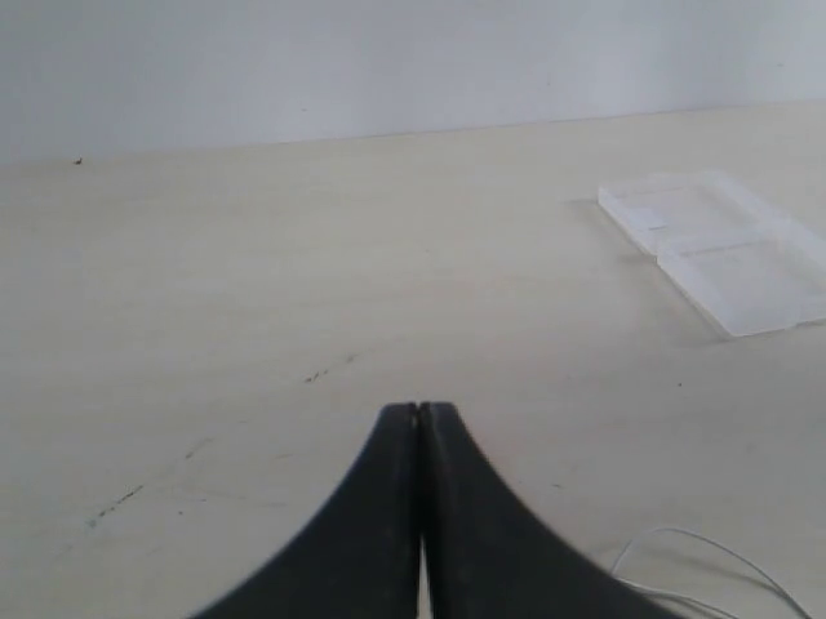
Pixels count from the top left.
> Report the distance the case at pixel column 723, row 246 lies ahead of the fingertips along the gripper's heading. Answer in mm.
Around 350 mm forward.
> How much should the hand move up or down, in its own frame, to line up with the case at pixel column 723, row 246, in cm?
It's 7.0 cm down in the gripper's frame.
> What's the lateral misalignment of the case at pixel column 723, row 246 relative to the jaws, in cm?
22.9 cm to the right, more or less.
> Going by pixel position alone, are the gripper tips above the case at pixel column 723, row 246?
No.
